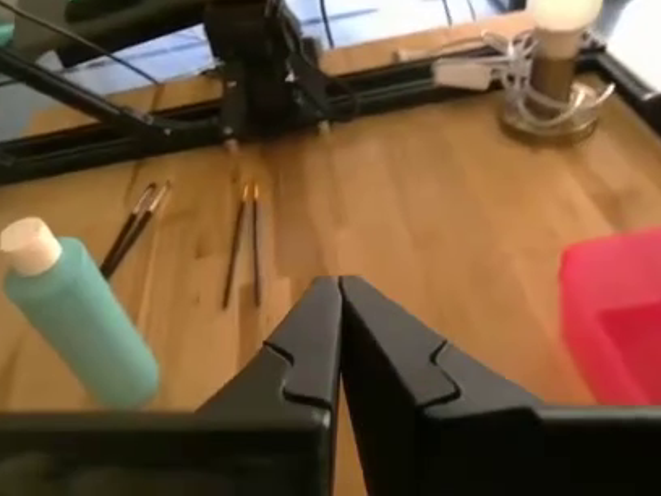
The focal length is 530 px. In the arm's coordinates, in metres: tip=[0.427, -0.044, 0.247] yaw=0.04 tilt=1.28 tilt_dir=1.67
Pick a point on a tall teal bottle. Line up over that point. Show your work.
Tall teal bottle: pixel (55, 287)
Where the gripper would land: below the picture
Gap right in the picture ≈ -0.170 m
Gap up in the picture ≈ 0.132 m
Picture right, in the arm's axes = (cos(yaw), sin(yaw)) = (cos(0.04), sin(0.04)) = (0.999, 0.040)
Picture up, in the arm's axes = (-sin(yaw), cos(yaw)) = (-0.040, 0.999)
Move = gap right · picture right + gap up · picture up = -0.170 · (0.999, 0.040) + 0.132 · (-0.040, 0.999) = (-0.175, 0.125) m
New position = tip + move = (0.427, -0.044) + (-0.175, 0.125) = (0.252, 0.081) m
Length of the move = √((-0.175)² + 0.125²) = 0.215 m
Lined up before moving (within 0.02 m)? 0.215 ≥ 0.02, so no
